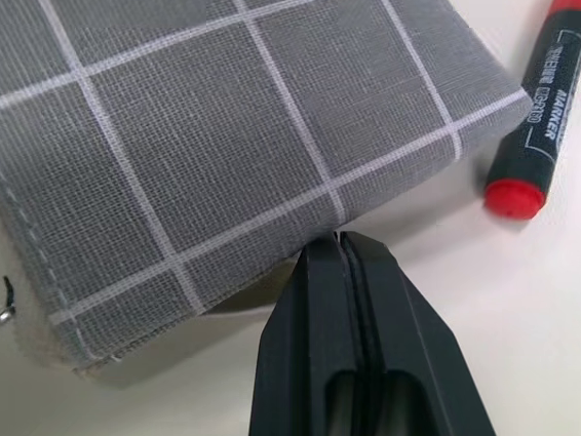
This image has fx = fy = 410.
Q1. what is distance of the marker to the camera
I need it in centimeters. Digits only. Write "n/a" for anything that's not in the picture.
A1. 14.2

